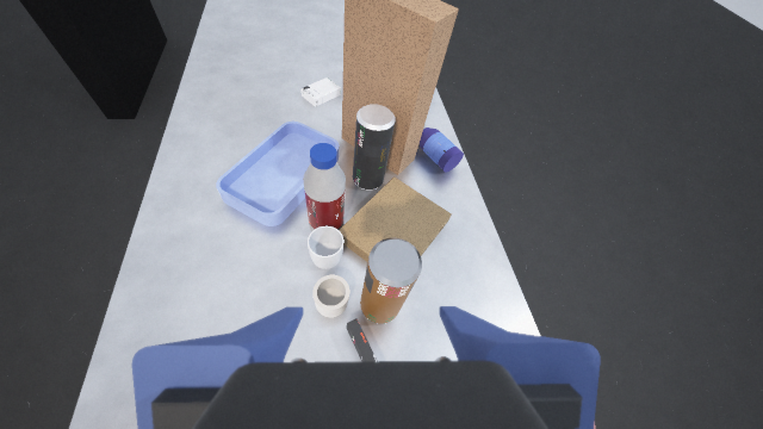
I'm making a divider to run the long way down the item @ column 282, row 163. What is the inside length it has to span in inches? about 7.0 inches
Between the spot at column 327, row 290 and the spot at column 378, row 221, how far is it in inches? about 4.8 inches
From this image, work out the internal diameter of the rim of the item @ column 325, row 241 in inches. about 1.7 inches
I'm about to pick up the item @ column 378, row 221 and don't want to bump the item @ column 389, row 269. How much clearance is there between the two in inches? about 0.4 inches
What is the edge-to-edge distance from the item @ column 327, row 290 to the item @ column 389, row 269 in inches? about 0.6 inches
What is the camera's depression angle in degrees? about 55°
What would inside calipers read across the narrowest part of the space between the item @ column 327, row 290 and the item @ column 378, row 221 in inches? about 2.0 inches
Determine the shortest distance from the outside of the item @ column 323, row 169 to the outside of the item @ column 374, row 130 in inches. about 2.3 inches
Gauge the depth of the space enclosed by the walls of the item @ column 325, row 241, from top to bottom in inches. about 1.5 inches
